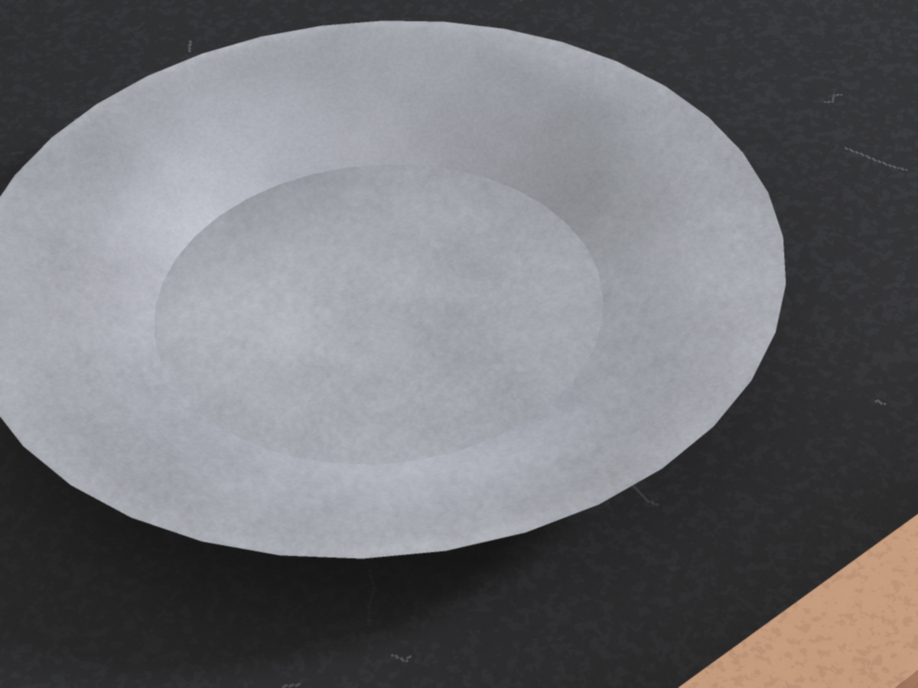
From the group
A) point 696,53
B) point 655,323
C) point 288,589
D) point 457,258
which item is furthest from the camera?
point 696,53

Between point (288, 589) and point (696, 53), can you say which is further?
point (696, 53)

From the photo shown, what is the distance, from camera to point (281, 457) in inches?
15.11

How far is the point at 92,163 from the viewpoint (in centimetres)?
43.7

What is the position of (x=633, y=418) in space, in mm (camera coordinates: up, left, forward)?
(-14, -33, 376)

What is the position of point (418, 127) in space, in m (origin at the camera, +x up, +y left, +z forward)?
(0.049, 0.009, 0.454)

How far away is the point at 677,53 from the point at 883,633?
0.30 metres

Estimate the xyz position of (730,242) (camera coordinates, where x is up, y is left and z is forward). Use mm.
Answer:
(21, -56, 409)

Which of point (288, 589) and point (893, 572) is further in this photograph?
point (288, 589)

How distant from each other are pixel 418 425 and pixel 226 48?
120mm

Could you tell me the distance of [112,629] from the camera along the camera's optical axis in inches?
14.18

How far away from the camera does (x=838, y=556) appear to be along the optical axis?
367 millimetres

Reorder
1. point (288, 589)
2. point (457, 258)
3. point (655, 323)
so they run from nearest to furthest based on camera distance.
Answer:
1. point (288, 589)
2. point (655, 323)
3. point (457, 258)

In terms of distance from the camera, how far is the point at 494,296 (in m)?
0.42

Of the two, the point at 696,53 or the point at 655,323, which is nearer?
the point at 655,323

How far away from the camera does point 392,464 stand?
38.2cm

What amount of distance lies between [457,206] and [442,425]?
0.07 meters

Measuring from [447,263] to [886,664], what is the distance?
9.28 inches

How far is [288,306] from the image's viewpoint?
1.368 feet

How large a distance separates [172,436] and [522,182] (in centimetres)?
10.7

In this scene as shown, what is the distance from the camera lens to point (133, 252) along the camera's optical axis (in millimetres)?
426

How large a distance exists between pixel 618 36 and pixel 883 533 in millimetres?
170

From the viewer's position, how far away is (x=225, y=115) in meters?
0.45
